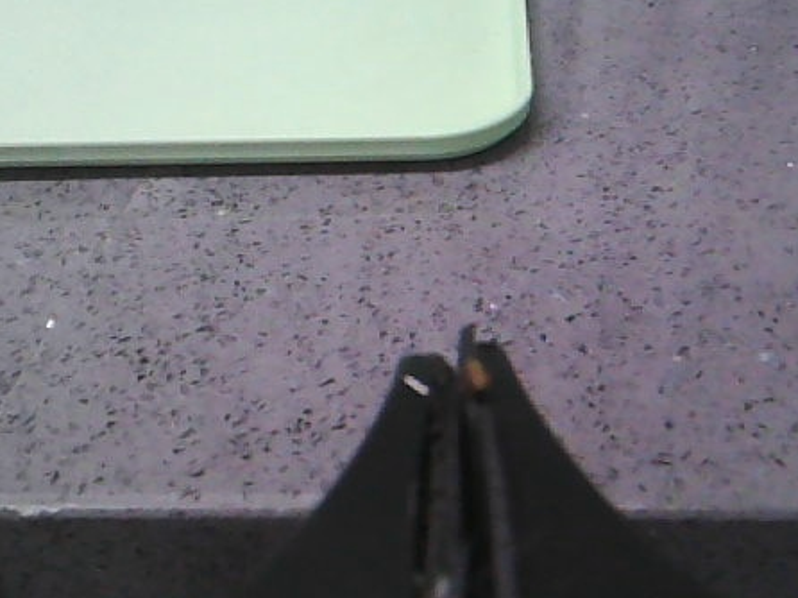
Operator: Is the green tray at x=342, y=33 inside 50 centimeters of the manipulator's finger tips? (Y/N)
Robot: Y
